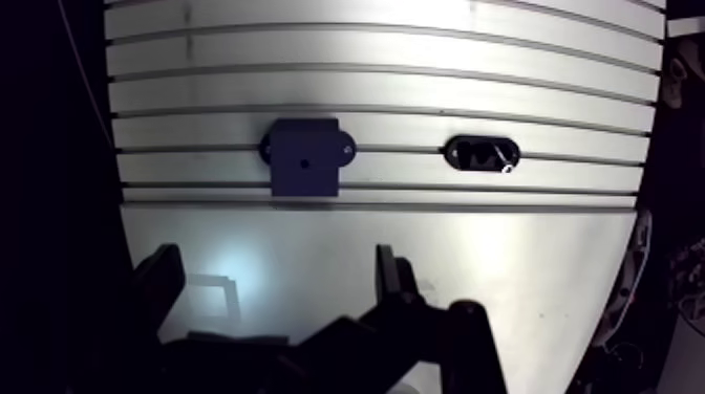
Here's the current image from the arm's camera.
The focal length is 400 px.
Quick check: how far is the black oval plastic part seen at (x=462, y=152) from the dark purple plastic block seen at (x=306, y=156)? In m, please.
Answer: 0.197
